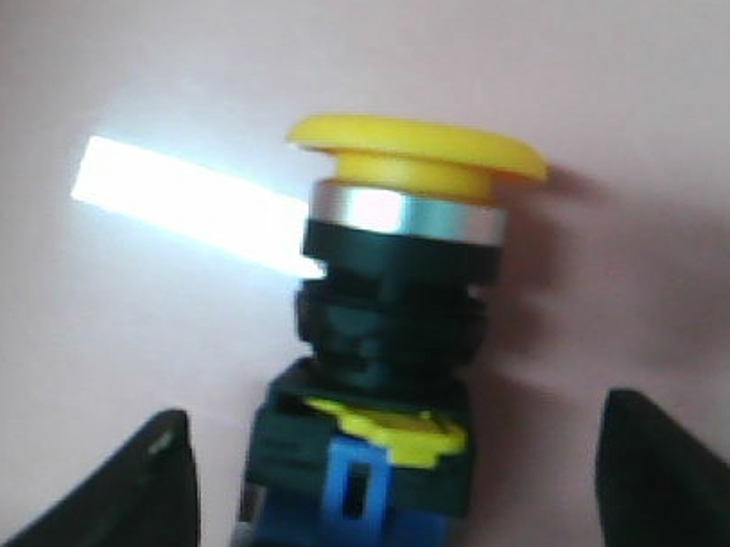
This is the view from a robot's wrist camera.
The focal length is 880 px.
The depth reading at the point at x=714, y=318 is 0.147 metres.
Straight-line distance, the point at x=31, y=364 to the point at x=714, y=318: 0.115 metres.
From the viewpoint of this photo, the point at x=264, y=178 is 0.150 metres away.
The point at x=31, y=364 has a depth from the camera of 0.152 metres.
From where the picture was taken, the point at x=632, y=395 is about 0.113 metres away.
